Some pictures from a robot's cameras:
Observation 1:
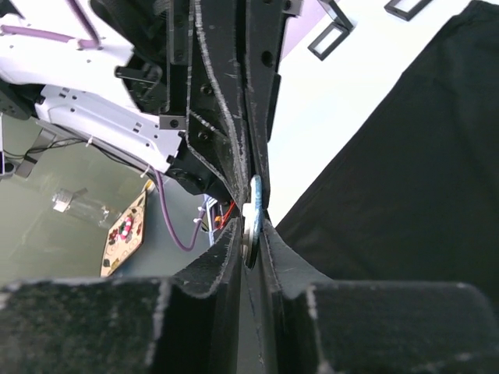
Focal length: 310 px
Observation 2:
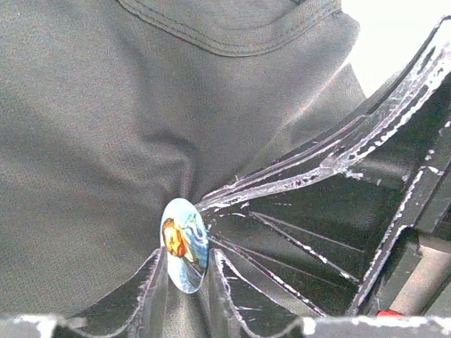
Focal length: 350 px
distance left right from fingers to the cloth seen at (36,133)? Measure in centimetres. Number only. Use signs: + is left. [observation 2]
6.3
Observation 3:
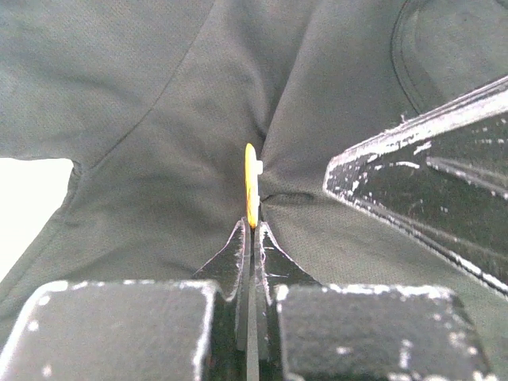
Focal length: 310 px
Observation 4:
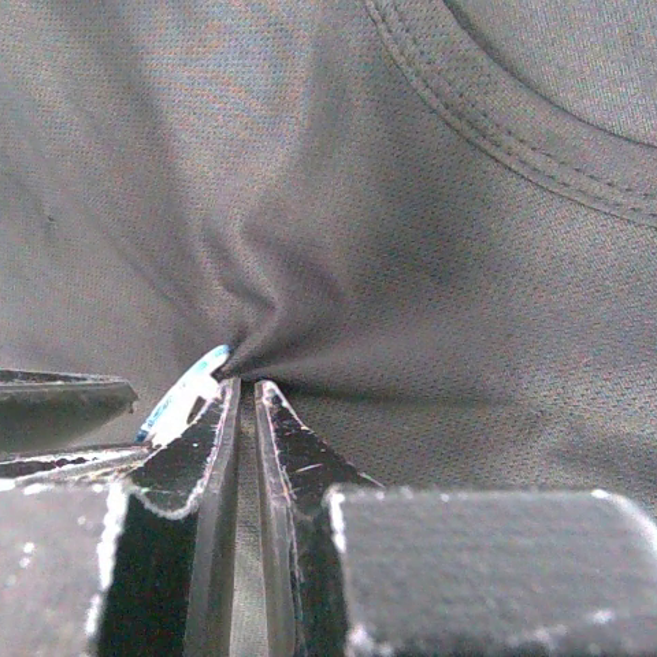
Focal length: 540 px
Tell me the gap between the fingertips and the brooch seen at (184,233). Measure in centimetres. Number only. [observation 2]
1.1
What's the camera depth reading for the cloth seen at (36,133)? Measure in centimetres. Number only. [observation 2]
14.6
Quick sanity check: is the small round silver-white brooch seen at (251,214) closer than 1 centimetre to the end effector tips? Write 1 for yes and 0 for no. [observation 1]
0
